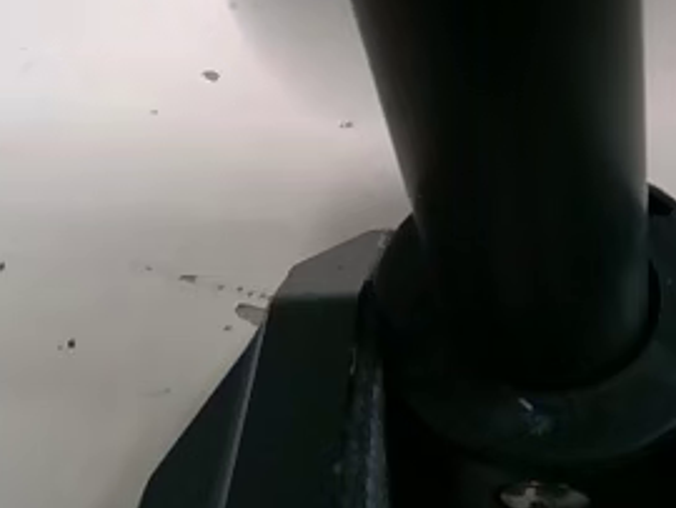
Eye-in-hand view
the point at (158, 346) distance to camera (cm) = 11
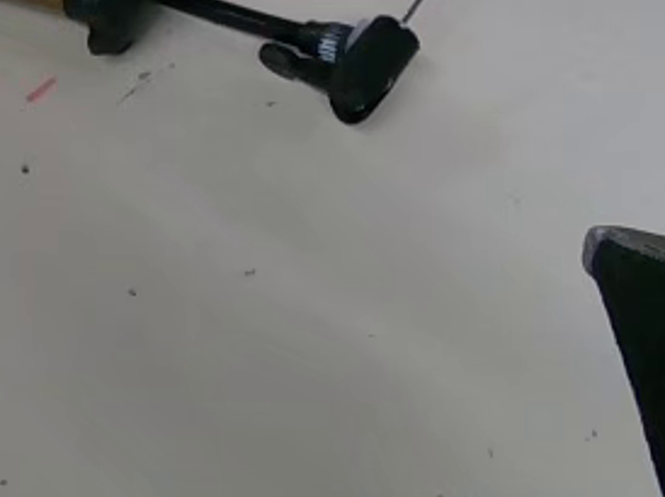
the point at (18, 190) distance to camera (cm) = 25
